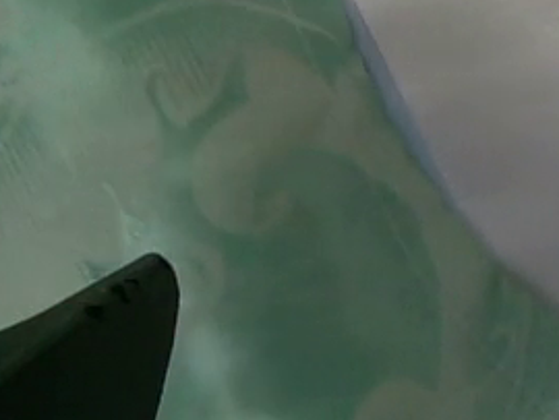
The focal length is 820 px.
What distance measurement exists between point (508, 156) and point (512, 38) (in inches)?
1.58

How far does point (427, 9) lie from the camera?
0.870 feet

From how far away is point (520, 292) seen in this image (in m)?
0.273

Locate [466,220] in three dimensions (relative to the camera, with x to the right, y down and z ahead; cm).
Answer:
(6.5, 0.4, 28.0)

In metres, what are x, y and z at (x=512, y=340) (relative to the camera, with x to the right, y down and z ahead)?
(0.078, 0.044, 0.269)

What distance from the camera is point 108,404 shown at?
4.90 inches

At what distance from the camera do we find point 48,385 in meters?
0.106

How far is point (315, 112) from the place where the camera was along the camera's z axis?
254mm

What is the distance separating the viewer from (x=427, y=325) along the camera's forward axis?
0.262 metres

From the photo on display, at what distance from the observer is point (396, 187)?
26.7 centimetres

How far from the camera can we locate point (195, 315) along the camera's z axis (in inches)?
9.53

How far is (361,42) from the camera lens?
0.270m

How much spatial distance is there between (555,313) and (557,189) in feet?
0.143

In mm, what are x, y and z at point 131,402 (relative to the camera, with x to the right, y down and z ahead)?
(-22, 29, 134)
